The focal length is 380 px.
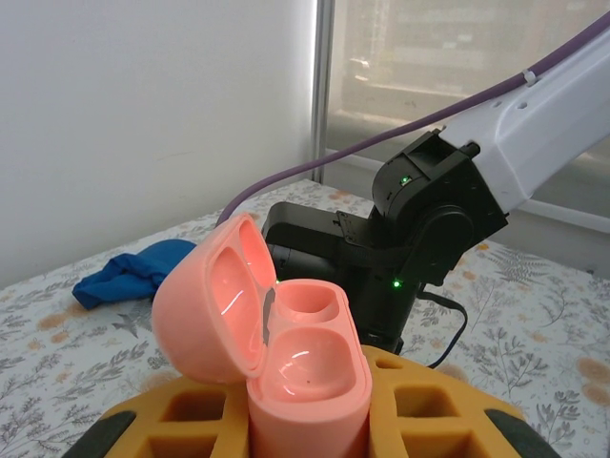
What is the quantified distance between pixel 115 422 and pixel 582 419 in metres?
0.487

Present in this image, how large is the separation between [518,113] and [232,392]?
0.757 feet

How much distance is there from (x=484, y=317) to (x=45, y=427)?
21.18 inches

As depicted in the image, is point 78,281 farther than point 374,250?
Yes

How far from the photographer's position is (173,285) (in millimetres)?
61

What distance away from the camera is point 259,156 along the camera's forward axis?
90.7 cm

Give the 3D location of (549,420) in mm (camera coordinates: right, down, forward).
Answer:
(258, 198, 385)

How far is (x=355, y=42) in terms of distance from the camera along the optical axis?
881 millimetres

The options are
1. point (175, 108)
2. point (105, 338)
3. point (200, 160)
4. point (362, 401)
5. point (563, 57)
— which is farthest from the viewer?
point (200, 160)

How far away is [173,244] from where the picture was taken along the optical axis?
1.998 ft

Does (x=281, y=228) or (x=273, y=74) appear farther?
(x=273, y=74)

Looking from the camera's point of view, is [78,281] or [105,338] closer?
[105,338]

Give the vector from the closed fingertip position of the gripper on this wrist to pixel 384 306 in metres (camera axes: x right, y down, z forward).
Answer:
(0.058, 0.021, 0.176)

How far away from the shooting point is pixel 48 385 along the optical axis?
402 millimetres

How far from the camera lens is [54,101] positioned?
0.553 meters

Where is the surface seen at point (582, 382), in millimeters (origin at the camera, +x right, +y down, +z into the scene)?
(326, 177, 430)

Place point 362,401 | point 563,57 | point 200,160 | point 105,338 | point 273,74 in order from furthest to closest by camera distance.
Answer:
1. point 273,74
2. point 200,160
3. point 105,338
4. point 563,57
5. point 362,401

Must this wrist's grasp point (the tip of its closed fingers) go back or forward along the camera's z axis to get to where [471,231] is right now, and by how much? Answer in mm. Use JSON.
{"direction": "forward", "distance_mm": 131}

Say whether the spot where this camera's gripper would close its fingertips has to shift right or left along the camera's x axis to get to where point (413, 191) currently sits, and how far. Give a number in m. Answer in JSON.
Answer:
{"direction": "right", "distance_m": 0.068}

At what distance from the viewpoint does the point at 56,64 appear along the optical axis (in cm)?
54.0

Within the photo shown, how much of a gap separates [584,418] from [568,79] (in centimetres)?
36.3

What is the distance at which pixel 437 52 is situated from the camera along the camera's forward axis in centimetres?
78.4

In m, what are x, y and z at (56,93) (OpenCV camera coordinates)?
(-0.363, -0.201, 0.552)

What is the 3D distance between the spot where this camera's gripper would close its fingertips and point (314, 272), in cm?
16.4

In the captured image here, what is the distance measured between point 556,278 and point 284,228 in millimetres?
580

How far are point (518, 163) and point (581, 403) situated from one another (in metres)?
0.340

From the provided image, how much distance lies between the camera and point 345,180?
104.7 cm
